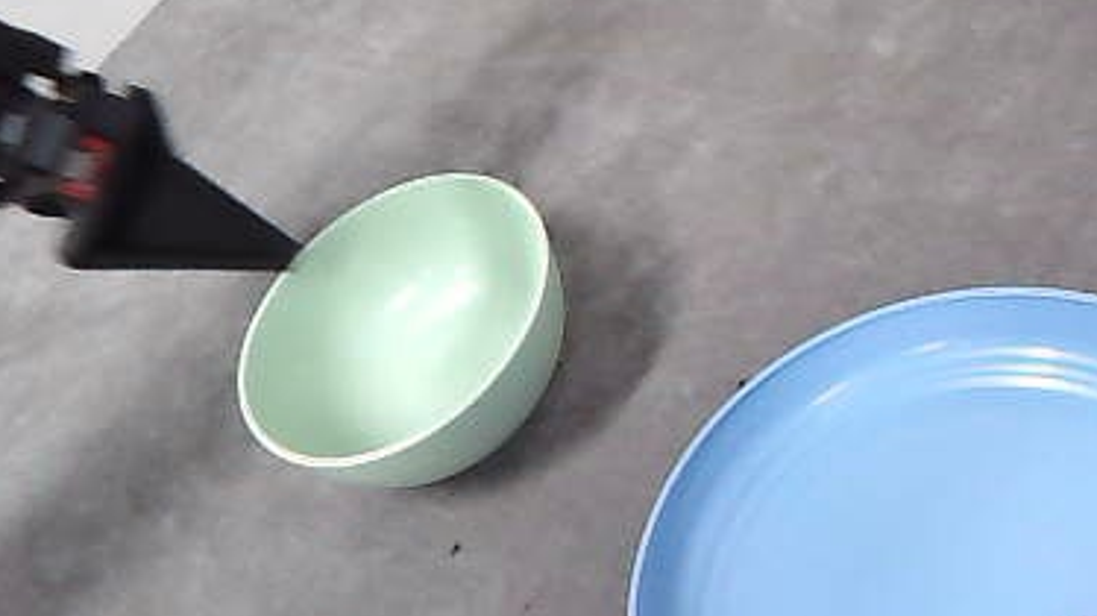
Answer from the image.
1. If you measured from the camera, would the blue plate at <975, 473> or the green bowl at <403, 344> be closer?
blue plate
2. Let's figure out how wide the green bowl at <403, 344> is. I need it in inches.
5.1
